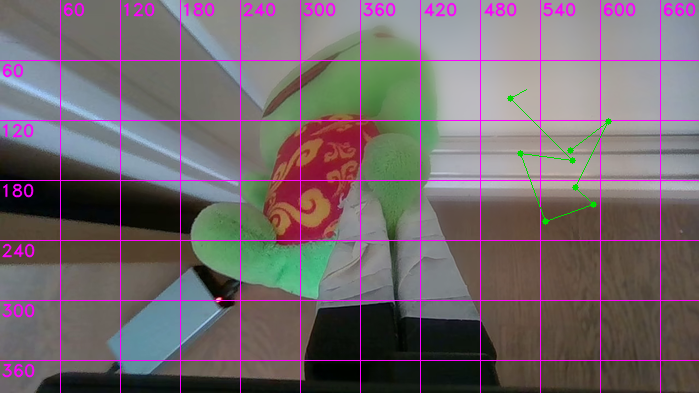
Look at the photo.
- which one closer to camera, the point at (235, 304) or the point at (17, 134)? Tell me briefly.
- The point at (17, 134).
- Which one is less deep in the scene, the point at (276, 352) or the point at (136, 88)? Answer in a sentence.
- Pretty sure it's the point at (136, 88).
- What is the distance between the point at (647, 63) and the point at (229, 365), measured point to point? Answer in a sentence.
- The distance is about 34.9 inches.
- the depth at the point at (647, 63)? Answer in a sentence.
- The depth is 22.4 inches.
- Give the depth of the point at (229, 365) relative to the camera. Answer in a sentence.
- I'd estimate 25.9 inches.
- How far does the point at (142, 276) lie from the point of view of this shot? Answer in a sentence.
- I'd say 28.2 inches.
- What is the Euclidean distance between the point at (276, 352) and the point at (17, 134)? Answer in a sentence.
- It's about 19.9 inches.
